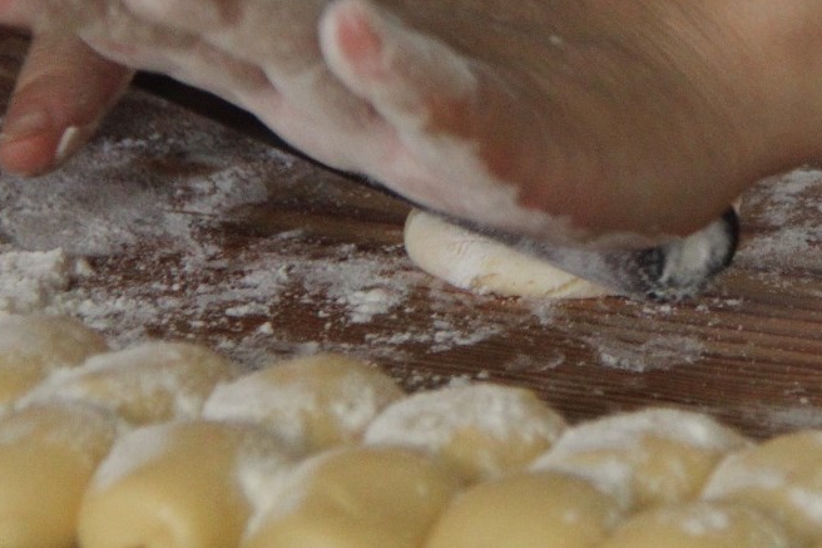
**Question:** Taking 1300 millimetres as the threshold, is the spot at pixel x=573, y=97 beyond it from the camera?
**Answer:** No

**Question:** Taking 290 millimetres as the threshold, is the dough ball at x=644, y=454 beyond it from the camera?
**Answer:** Yes

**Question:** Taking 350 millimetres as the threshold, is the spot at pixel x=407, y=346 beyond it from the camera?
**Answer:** Yes

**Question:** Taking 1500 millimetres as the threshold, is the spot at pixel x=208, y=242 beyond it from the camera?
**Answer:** No

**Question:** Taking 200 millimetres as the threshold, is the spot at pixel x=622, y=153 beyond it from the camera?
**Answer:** Yes

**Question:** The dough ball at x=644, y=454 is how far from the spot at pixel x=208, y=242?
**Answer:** Close to 0.166 metres.

